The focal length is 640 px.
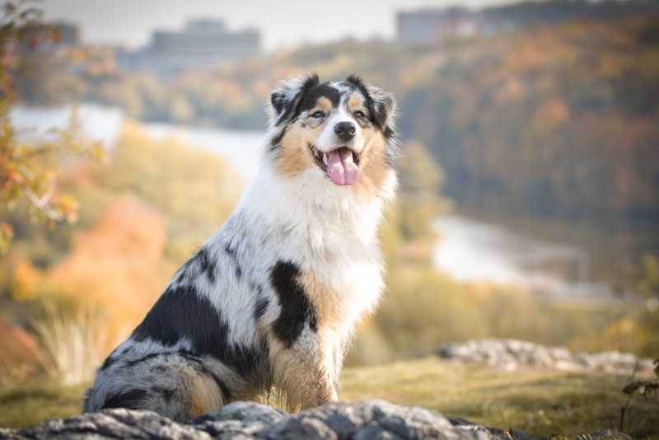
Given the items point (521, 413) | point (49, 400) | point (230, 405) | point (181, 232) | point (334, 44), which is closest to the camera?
point (230, 405)

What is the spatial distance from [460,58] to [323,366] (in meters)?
48.8

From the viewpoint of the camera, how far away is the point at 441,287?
2400cm

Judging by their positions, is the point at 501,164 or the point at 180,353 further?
the point at 501,164

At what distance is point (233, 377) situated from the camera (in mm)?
4133

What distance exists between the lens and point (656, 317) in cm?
1991

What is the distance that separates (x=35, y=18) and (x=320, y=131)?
3.93 metres

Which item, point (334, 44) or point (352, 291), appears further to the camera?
point (334, 44)

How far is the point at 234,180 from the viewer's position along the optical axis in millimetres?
40500

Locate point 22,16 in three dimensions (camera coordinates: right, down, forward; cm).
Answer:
(-309, -205, 648)

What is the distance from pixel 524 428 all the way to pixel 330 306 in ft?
9.24

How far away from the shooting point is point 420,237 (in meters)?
42.0

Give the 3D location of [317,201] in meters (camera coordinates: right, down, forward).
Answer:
(-0.08, -0.13, 4.38)

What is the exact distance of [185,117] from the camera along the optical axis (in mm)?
46281

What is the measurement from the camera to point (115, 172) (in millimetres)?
38969

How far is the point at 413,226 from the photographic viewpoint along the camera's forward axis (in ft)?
137

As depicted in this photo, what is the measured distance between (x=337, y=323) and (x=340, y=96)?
1.60m

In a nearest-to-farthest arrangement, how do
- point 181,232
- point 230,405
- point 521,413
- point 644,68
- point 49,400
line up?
point 230,405
point 521,413
point 49,400
point 181,232
point 644,68

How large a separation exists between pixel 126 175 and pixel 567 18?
34.0 metres

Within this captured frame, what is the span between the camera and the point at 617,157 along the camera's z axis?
40.7m

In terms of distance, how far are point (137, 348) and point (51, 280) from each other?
20.8 m

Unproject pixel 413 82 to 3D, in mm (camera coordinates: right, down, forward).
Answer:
(6263, -10274, 48219)

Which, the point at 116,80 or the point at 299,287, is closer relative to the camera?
the point at 299,287
